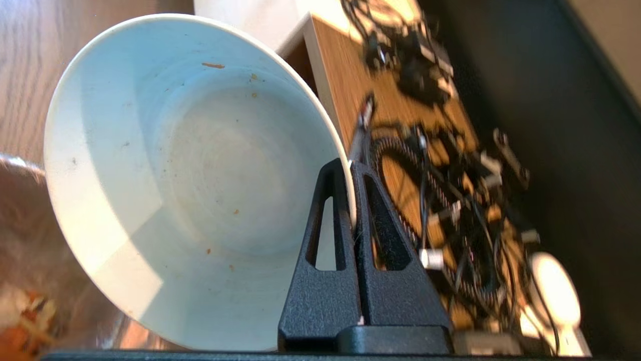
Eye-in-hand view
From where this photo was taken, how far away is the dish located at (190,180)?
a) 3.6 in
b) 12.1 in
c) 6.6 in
c
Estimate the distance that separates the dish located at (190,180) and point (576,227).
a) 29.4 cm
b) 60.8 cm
b
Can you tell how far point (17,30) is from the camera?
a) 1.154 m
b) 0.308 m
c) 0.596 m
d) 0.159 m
c
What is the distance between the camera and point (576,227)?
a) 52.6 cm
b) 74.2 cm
a
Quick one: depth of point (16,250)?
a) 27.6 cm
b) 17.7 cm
a
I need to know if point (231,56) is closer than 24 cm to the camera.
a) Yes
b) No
a
